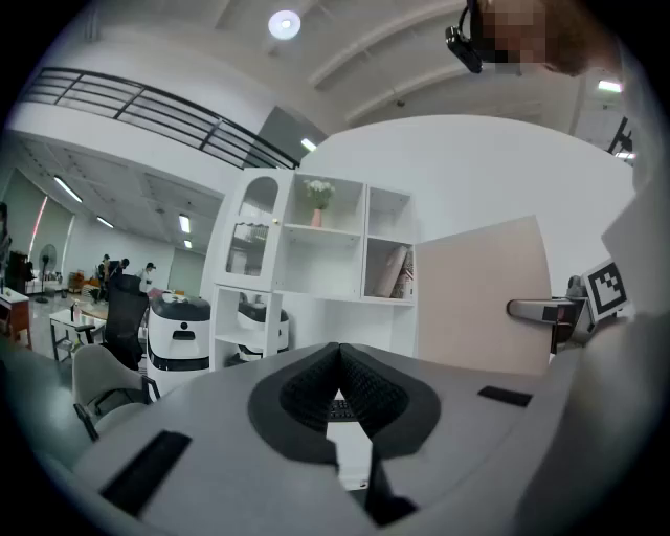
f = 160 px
Which would the camera see as farther away: point (335, 161) or point (437, 180)?
point (335, 161)
If you stretched a string from point (253, 293) straight to point (335, 161), how long would it be in feet?
6.5
Check the photo: how much farther is point (217, 254) than point (253, 293) in feet?
3.2
Depth to point (384, 319), please. (in feet)
3.3
If I drew a straight line from point (217, 254) to point (437, 180), how long would it be in feet?
7.5
Point (219, 161) — depth in feet?
5.2
